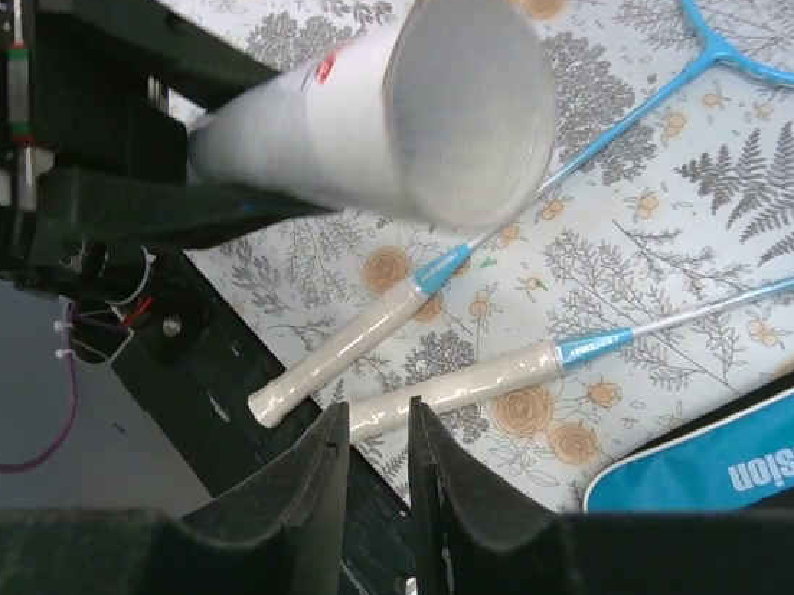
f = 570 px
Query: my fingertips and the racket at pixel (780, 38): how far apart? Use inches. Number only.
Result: 15.9
